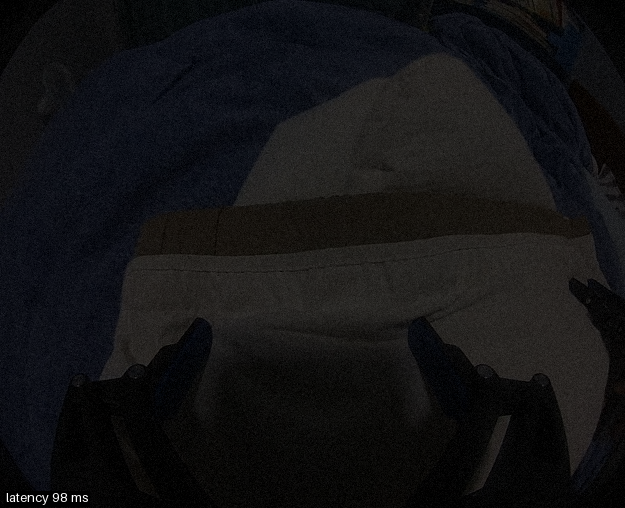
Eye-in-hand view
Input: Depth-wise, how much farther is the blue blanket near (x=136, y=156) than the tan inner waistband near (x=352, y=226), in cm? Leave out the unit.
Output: 5.5
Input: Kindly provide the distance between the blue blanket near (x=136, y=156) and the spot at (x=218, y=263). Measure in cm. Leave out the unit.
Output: 15.6
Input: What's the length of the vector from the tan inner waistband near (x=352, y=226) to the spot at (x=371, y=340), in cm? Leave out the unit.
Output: 5.3
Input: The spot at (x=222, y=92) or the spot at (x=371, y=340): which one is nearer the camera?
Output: spot at (x=371, y=340)
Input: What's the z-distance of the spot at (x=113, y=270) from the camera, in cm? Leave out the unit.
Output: 14.1
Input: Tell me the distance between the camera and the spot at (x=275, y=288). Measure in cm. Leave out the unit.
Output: 10.7
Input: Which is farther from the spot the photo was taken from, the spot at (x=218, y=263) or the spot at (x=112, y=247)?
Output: spot at (x=112, y=247)
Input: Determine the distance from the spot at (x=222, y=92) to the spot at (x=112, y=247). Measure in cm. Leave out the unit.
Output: 18.3
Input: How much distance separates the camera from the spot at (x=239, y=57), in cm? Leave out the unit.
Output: 27.7
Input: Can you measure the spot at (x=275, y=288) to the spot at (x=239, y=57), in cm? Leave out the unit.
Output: 38.9
